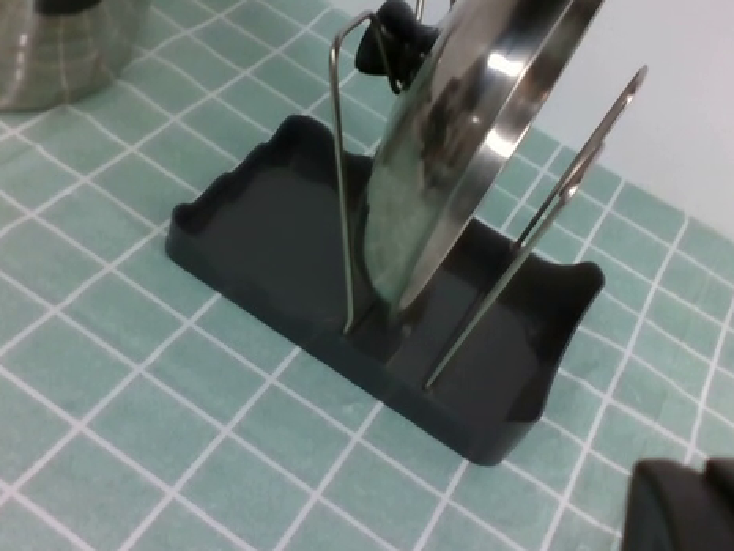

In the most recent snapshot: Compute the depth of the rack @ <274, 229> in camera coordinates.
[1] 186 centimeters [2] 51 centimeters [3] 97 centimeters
2
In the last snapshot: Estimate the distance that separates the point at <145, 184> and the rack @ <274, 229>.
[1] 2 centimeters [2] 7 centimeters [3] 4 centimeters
2
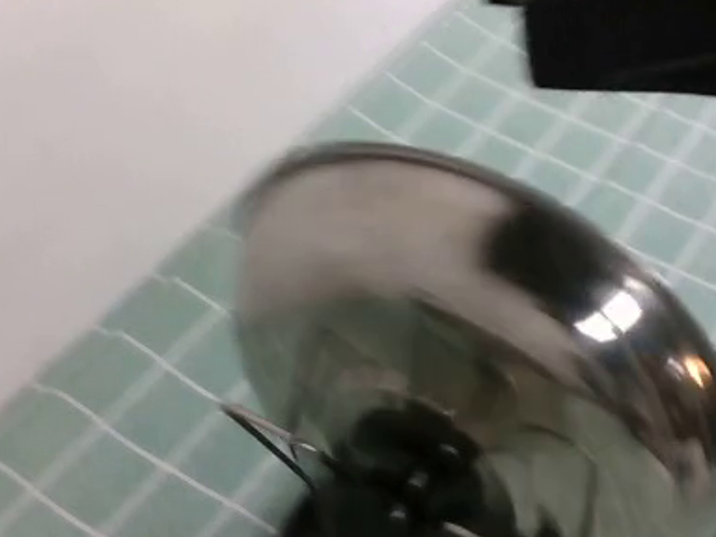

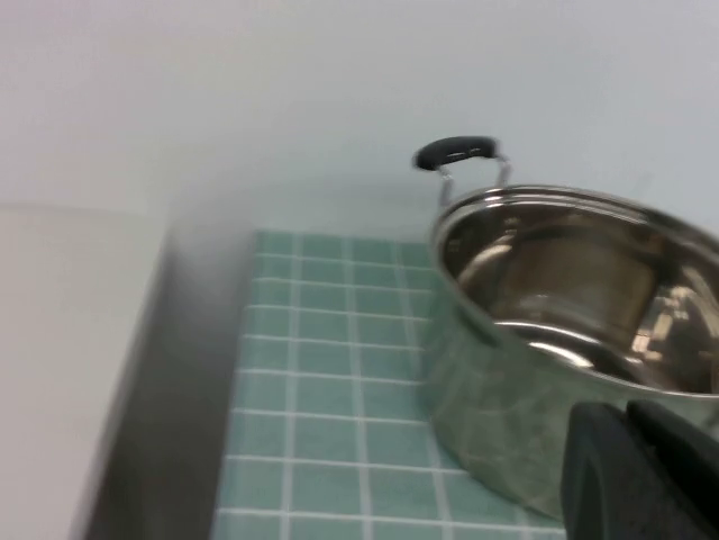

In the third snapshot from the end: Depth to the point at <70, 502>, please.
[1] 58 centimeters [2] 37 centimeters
2
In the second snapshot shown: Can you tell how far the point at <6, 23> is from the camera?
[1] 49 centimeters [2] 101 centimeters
1
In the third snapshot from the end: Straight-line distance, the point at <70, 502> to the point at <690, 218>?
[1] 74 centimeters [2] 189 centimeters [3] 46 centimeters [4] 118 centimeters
3
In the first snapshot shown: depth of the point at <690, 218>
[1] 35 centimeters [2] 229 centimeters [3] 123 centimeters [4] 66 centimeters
4
